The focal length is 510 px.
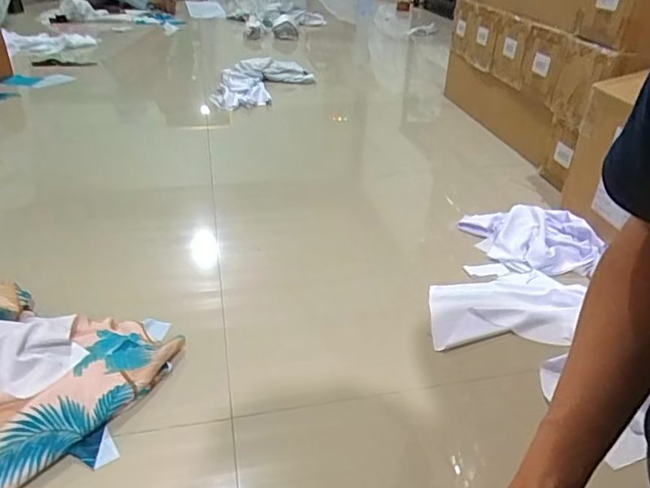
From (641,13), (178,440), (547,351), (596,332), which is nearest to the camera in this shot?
(596,332)

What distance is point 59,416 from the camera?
522 mm

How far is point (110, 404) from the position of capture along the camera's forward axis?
1.795ft

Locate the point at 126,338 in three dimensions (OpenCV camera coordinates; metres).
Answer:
(-0.245, 0.117, 0.631)

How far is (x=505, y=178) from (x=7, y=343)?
104.7 cm

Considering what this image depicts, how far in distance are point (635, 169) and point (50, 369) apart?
578mm

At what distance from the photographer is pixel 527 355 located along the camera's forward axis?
668mm

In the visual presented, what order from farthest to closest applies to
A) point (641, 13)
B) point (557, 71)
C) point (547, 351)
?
point (557, 71)
point (641, 13)
point (547, 351)

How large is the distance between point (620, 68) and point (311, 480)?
2.772 feet

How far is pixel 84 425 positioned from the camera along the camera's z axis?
0.529 m

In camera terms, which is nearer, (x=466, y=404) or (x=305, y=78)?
(x=466, y=404)

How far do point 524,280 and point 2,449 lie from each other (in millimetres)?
705

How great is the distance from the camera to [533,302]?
29.67 inches

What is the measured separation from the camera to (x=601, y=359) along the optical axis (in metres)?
0.408

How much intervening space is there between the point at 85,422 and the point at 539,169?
1031mm

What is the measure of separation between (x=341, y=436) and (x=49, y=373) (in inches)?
12.82

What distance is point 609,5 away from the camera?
897mm

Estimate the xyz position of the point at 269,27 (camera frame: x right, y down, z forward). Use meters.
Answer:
(-0.237, -0.927, 2.192)

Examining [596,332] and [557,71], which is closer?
[596,332]

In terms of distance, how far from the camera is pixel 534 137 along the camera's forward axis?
1378 mm

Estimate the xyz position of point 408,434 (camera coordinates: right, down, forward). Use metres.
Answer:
(0.095, 0.218, 0.586)

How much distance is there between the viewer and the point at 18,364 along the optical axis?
538mm
